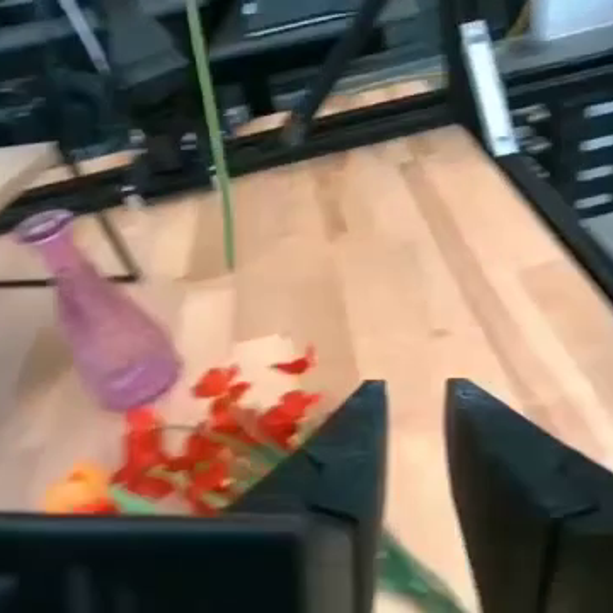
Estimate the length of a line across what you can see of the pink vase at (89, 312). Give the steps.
Physical span ~ 15.1 cm
Opposite edges: (19, 224), (157, 397)
Span in the image = sqrt((157 - 19)**2 + (397 - 224)**2) = 221 px
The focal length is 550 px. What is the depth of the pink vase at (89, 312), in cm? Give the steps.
Depth = focal length * physical span / span in the image = 550 * 15.1 / 221 = 37.6 cm
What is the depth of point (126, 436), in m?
0.354
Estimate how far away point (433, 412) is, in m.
0.359
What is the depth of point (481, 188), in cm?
55.7
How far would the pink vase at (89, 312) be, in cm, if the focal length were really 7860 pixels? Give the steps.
Depth = focal length * physical span / span in the image = 7860 * 15.1 / 221 = 537.0 cm
